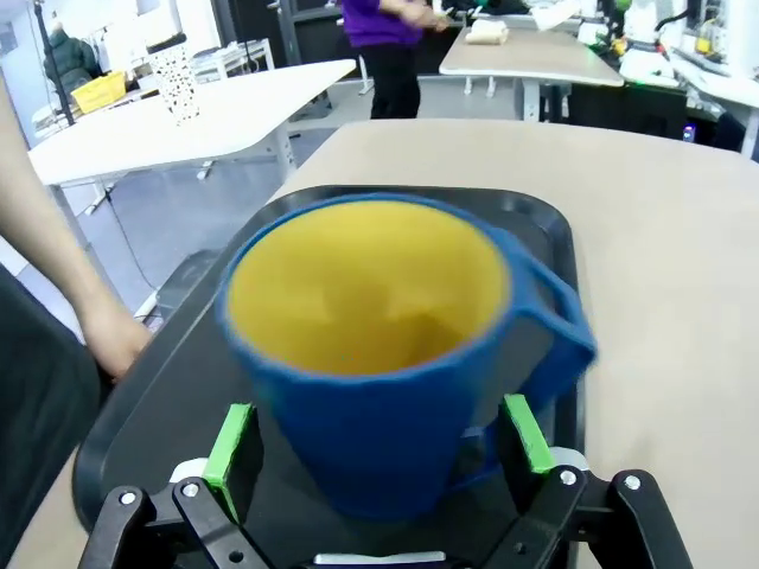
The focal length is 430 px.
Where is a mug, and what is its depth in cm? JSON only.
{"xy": [370, 307], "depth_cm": 15.0}
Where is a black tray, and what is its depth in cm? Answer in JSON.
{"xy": [159, 421], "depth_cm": 22.5}
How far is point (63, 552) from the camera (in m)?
0.161
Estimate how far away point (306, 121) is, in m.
3.330
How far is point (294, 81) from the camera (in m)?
0.912
